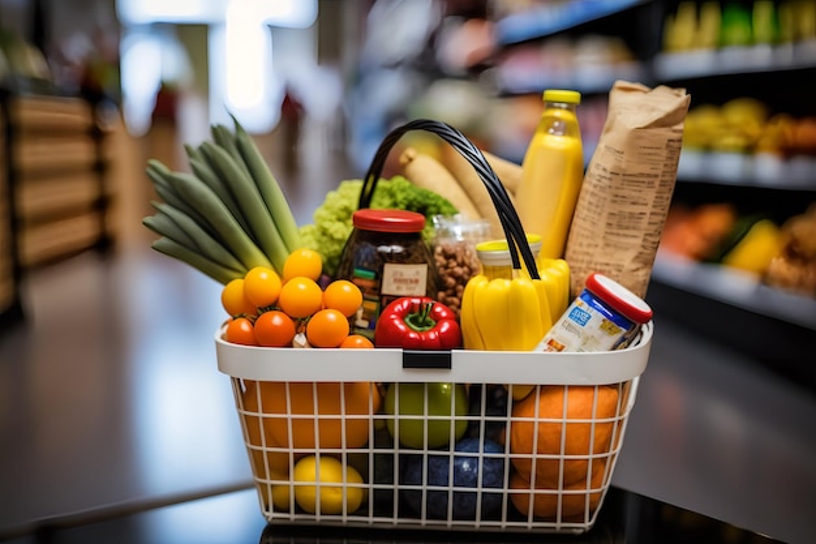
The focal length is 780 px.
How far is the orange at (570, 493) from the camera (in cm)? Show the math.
Edge pixels: (510, 497), (603, 480)
Physical size ≈ 9.3 cm
Size in pixels = √((603 - 510)² + (497 - 480)²) = 95 px
Depth = focal length · physical size / size in pixels = 780 · 9.3 / 95 = 76.4 cm
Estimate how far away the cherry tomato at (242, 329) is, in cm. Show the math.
Edge pixels: (224, 334), (254, 334)
Physical size ≈ 3.0 cm
Size in pixels = 254 - 224 = 30 px
Depth = focal length · physical size / size in pixels = 780 · 3.0 / 30 = 78.0 cm
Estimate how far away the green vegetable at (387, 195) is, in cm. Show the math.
Edge pixels: (301, 244), (442, 196)
Physical size ≈ 19.7 cm
Size in pixels = √((442 - 301)² + (244 - 196)²) = 149 px
Depth = focal length · physical size / size in pixels = 780 · 19.7 / 149 = 103.1 cm
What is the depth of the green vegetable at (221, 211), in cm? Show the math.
Edge pixels: (207, 140), (279, 273)
Physical size ≈ 17.0 cm
Size in pixels = √((279 - 207)² + (273 - 140)²) = 151 px
Depth = focal length · physical size / size in pixels = 780 · 17.0 / 151 = 87.8 cm
